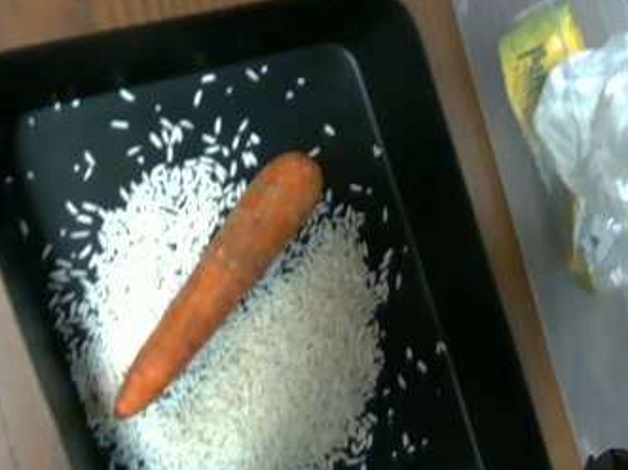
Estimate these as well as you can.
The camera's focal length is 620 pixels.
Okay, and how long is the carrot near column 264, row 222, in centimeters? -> Roughly 12cm at its longest.
